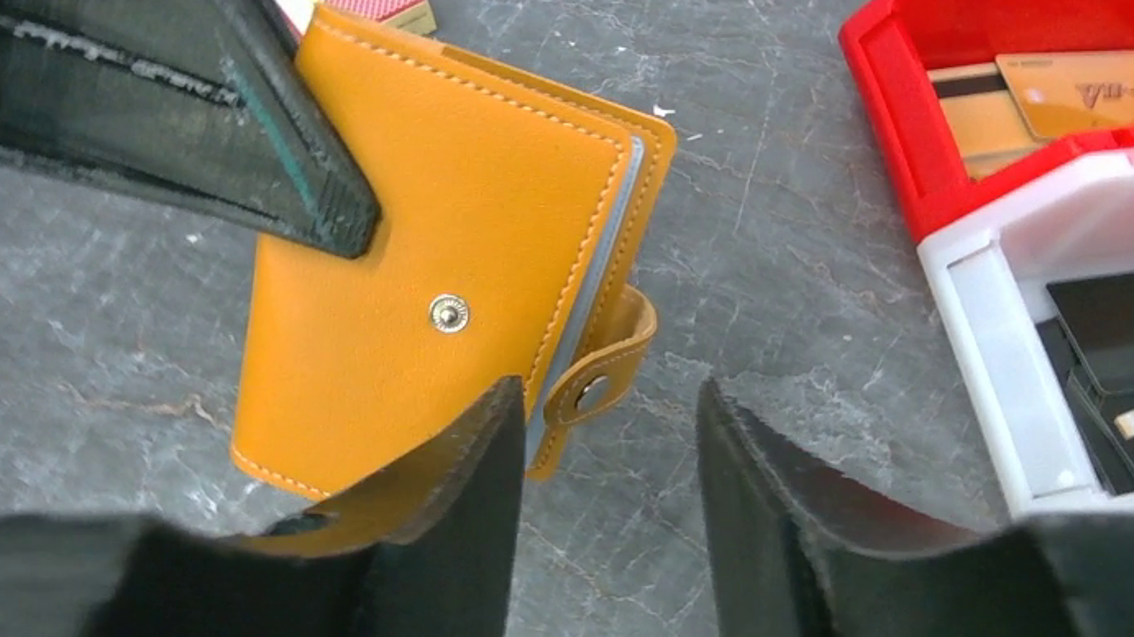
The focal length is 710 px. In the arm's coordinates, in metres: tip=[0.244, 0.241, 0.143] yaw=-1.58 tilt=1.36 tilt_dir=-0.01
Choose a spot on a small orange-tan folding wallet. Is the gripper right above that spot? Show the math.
Small orange-tan folding wallet: pixel (417, 242)
Where the gripper would land: (613, 513)
Error right in the picture: about -0.041 m
Error up in the picture: about 0.029 m
Picture right, in the arm's axes = (cos(yaw), sin(yaw)) = (cos(-1.58), sin(-1.58)) = (-0.009, -1.000)
Picture up, in the arm's axes = (-sin(yaw), cos(yaw)) = (1.000, -0.009)
Move = error right * picture right + error up * picture up = -0.041 * (-0.009, -1.000) + 0.029 * (1.000, -0.009) = (0.029, 0.041) m
Target = tip + move = (0.244, 0.241) + (0.029, 0.041) = (0.273, 0.282) m
Length of the move = sqrt(0.029^2 + 0.041^2) = 0.050 m
Lined up (within 0.02 m)? 0.050 >= 0.02, so no
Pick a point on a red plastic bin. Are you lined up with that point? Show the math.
Red plastic bin: pixel (911, 128)
Where the gripper would land: (613, 513)
Error right in the picture: about 0.129 m
Error up in the picture: about 0.152 m
Picture right, in the arm's axes = (cos(yaw), sin(yaw)) = (cos(-1.58), sin(-1.58)) = (-0.009, -1.000)
Picture up, in the arm's axes = (-sin(yaw), cos(yaw)) = (1.000, -0.009)
Move = error right * picture right + error up * picture up = 0.129 * (-0.009, -1.000) + 0.152 * (1.000, -0.009) = (0.151, -0.130) m
Target = tip + move = (0.244, 0.241) + (0.151, -0.130) = (0.395, 0.111) m
Length of the move = sqrt(0.151^2 + (-0.130)^2) = 0.199 m
Lined up (within 0.02 m)? 0.199 >= 0.02, so no
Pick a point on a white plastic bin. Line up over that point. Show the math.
White plastic bin: pixel (975, 291)
Where the gripper would land: (613, 513)
Error right in the picture: about 0.137 m
Error up in the picture: about 0.073 m
Picture right, in the arm's axes = (cos(yaw), sin(yaw)) = (cos(-1.58), sin(-1.58)) = (-0.009, -1.000)
Picture up, in the arm's axes = (-sin(yaw), cos(yaw)) = (1.000, -0.009)
Move = error right * picture right + error up * picture up = 0.137 * (-0.009, -1.000) + 0.073 * (1.000, -0.009) = (0.072, -0.138) m
Target = tip + move = (0.244, 0.241) + (0.072, -0.138) = (0.316, 0.103) m
Length of the move = sqrt(0.072^2 + (-0.138)^2) = 0.156 m
Lined up before moving (within 0.02 m)? 0.156 >= 0.02, so no
